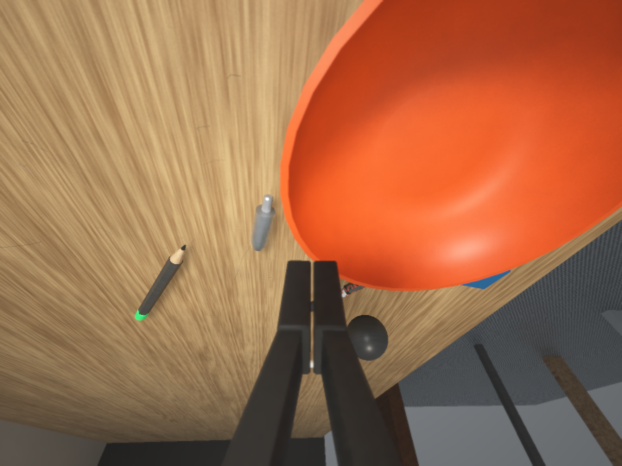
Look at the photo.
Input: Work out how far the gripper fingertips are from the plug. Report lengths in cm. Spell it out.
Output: six centimetres
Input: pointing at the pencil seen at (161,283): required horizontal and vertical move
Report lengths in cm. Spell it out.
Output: twelve centimetres to the left, six centimetres down
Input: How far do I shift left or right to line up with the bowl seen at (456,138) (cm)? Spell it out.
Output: seven centimetres to the right
